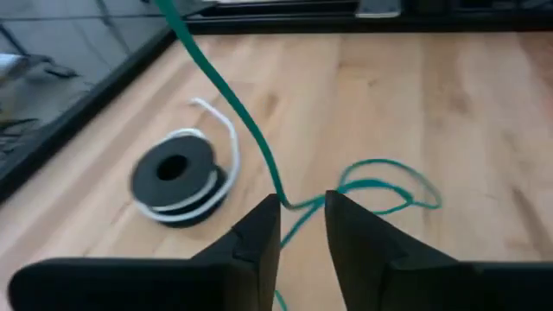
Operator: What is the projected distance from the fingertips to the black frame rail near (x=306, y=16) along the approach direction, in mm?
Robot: About 339 mm along the axis.
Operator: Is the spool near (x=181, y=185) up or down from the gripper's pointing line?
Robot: Shift down.
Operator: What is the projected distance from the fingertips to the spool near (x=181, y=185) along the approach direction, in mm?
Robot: About 83 mm along the axis.
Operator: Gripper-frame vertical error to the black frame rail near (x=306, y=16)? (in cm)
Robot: You'd move 10.9 cm up.
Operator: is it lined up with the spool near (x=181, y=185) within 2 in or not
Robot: No.
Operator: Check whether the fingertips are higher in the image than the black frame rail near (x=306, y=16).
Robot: No.
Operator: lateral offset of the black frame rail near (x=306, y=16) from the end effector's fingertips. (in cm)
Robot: My estimate is 2.7 cm to the right.
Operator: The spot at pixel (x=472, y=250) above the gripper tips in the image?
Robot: No.
